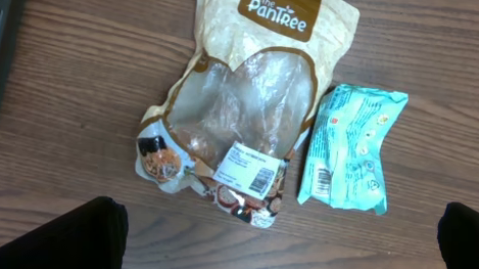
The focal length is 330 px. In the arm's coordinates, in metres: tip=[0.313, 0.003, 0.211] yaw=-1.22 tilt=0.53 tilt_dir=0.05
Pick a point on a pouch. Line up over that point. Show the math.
Pouch: pixel (257, 89)
Going straight down, the gripper lands at: (240, 150)
Error right in the image ~ 0.014 m
Error up in the image ~ 0.051 m
Image right, in the arm's axes = (cos(yaw), sin(yaw)) = (cos(-1.22), sin(-1.22)) = (0.344, -0.939)
Image up, in the arm's axes = (-sin(yaw), cos(yaw)) = (0.939, 0.344)
Move = error right * image right + error up * image up = 0.014 * (0.344, -0.939) + 0.051 * (0.939, 0.344) = (0.053, 0.004) m
Goal = tip + move = (0.313, 0.003) + (0.053, 0.004) = (0.366, 0.007) m
Distance to move = sqrt(0.053**2 + 0.004**2) = 0.053 m
Lined up before the move (within 0.02 m)? 0.053 >= 0.02, so no
